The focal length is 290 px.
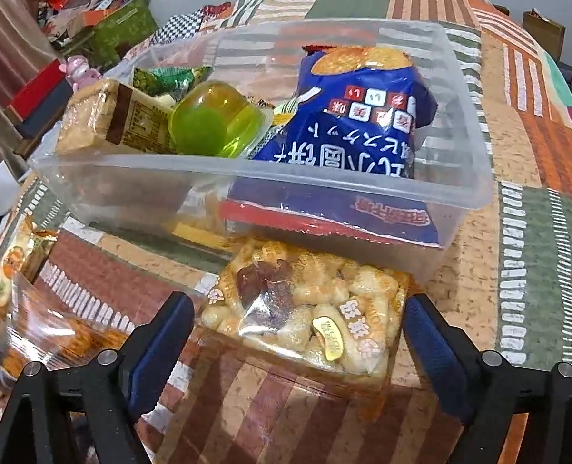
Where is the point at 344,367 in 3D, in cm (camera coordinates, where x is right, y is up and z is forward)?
(1.8, -4.4, 8.6)

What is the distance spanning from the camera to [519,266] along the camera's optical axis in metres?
0.113

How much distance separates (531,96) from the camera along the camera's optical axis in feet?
0.715

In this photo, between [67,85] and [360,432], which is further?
[67,85]

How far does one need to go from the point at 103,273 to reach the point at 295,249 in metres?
0.134

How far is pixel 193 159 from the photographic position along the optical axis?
0.094 metres

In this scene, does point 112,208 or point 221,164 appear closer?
point 221,164

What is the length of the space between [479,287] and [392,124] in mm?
86

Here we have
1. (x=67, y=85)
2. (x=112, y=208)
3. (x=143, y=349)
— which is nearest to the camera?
(x=143, y=349)

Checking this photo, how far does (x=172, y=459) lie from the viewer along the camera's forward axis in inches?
3.65

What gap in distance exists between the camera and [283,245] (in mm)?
115

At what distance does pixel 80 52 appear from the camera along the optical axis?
3.556 ft

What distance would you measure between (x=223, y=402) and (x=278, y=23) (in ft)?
0.775

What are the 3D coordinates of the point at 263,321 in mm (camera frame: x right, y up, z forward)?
(-8, -31, 99)

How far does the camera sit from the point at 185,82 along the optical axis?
0.703ft

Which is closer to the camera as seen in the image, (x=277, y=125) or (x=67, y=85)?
(x=277, y=125)

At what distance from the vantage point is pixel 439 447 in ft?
0.261

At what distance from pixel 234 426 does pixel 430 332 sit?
85 millimetres

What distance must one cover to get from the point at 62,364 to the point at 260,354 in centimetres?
13.0

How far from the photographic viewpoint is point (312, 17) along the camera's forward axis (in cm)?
31.7

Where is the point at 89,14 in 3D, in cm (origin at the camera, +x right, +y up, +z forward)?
(-100.6, 107.5, 91.5)

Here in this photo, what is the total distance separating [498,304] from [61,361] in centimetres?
23.5

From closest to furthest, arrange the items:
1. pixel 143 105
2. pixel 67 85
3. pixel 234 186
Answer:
pixel 234 186, pixel 143 105, pixel 67 85
